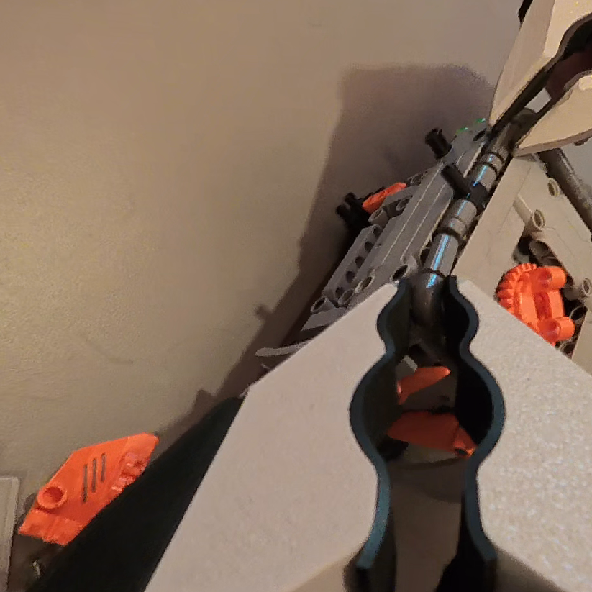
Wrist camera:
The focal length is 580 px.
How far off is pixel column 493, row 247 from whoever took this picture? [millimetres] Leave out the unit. 169
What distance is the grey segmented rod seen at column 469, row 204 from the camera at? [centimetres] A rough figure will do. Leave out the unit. 17
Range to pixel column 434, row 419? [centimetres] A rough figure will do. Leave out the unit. 17
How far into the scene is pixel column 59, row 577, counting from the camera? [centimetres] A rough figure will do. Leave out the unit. 7
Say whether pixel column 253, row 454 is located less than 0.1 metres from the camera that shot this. Yes.
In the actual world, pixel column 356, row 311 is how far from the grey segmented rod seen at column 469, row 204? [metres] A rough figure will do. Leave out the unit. 0.07
